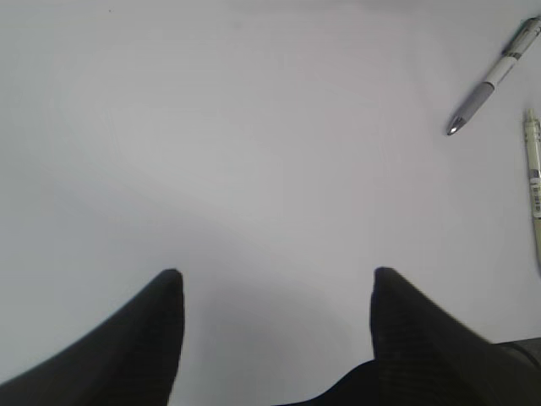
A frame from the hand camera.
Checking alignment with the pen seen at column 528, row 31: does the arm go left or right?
Right.
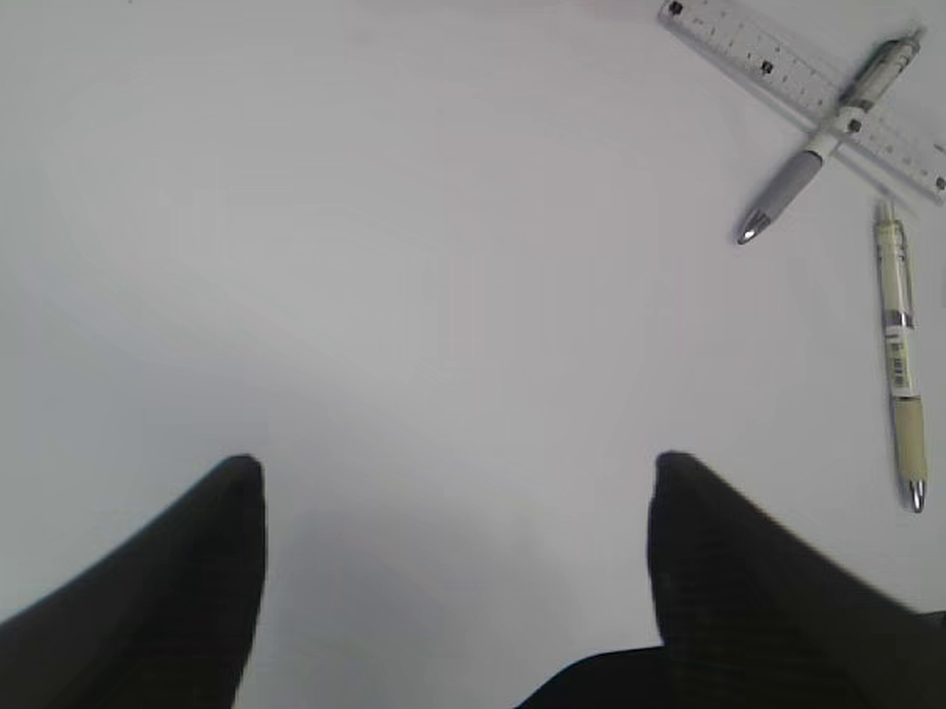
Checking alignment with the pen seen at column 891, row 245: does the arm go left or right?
Right.
